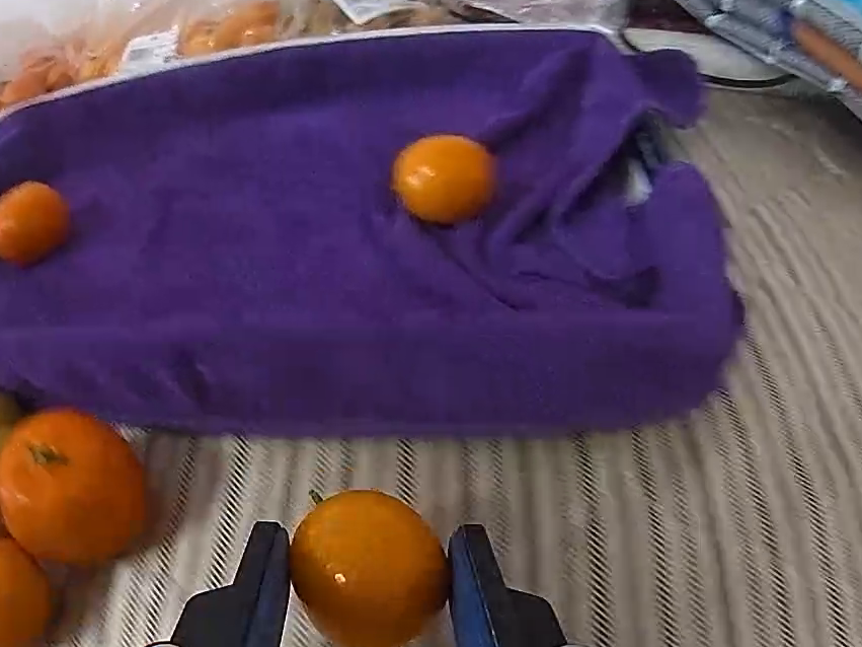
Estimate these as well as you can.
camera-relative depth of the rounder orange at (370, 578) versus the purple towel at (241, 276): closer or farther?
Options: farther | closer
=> closer
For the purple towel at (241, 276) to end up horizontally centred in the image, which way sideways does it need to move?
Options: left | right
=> right
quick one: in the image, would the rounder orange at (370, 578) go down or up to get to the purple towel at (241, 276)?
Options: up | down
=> up
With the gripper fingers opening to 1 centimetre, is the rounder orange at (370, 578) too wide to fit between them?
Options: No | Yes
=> Yes
